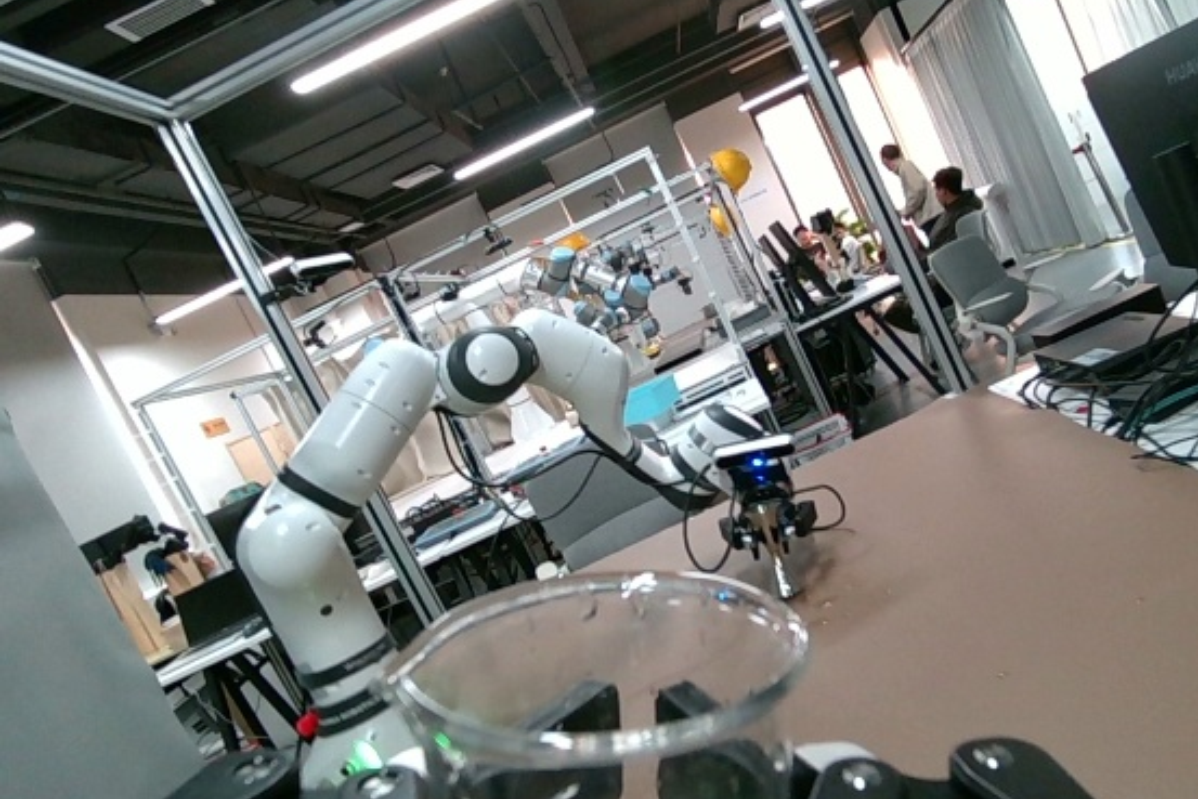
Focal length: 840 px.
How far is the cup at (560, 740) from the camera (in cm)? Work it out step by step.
Real size ~ 4.6 cm
Edges: (421, 740), (785, 740)
Size in the image = 785 - 421 = 364 px
Depth = focal length * real size / size in the image = 840 * 4.6 / 364 = 10.6 cm
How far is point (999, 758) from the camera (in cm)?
10.3
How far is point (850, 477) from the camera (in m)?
1.46
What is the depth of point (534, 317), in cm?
114.7
